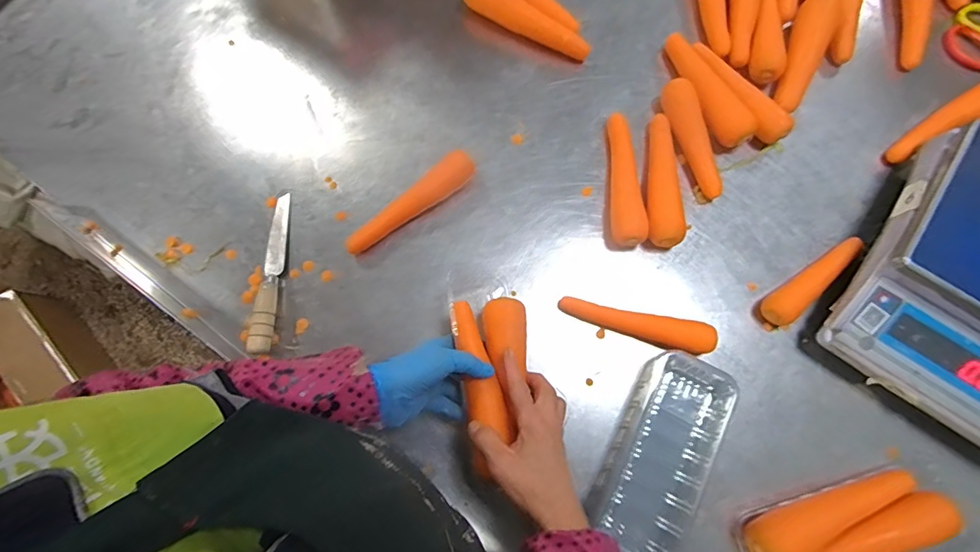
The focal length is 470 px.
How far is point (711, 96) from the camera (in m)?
0.61
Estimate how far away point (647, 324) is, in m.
0.54
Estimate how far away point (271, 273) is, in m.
0.56
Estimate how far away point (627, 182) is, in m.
0.58
